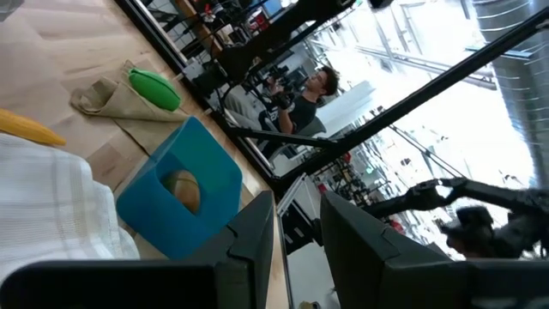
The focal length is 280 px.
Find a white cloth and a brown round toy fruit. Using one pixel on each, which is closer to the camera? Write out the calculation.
White cloth: at (57, 211), depth ≈ 20.3 cm
Brown round toy fruit: at (180, 183), depth ≈ 33.3 cm
Depths: 20.3 < 33.3
Answer: white cloth
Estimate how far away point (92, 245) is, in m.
0.207
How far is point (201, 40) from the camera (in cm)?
164.4
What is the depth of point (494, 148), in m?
3.217
